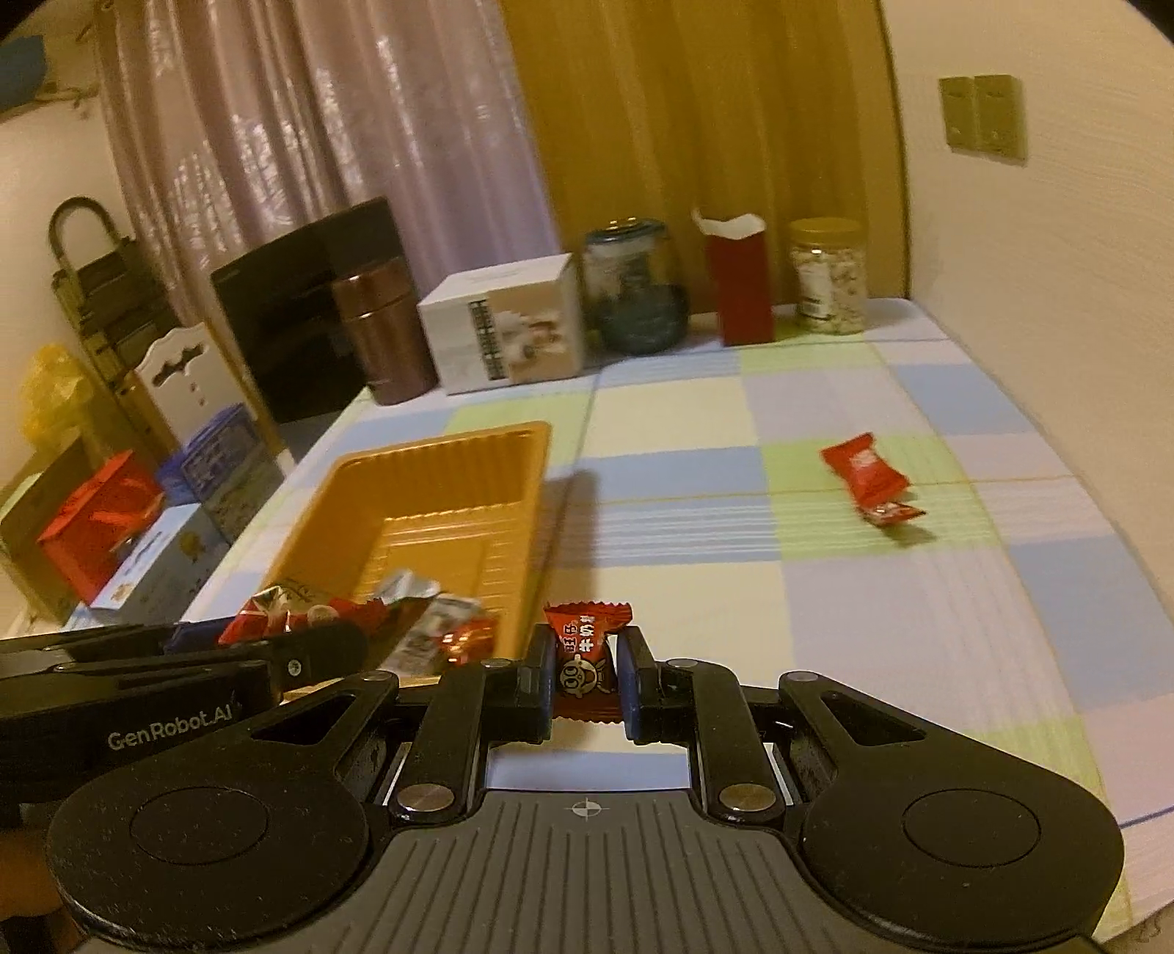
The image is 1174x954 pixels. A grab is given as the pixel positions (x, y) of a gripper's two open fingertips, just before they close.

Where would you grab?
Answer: [[839, 495], [920, 489]]

